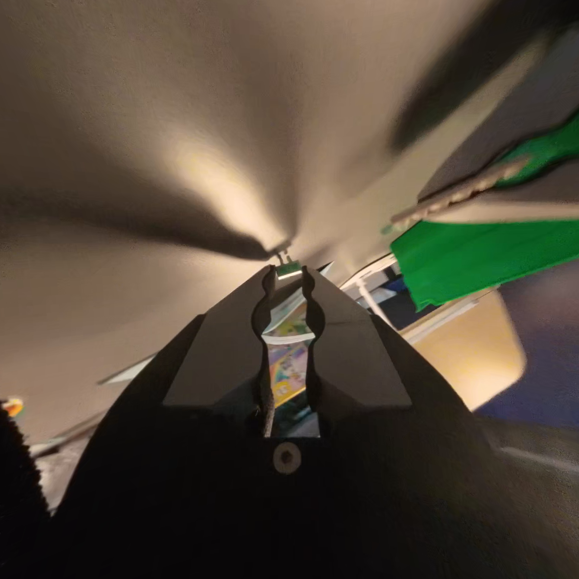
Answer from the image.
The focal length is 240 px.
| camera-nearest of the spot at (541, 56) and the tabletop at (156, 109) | The tabletop at (156, 109). |
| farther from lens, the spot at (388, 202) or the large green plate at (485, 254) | The large green plate at (485, 254). |
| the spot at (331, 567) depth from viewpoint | 3.8 cm. |
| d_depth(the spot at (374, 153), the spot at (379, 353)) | 2.4 cm. |
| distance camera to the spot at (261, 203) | 9.2 cm. |
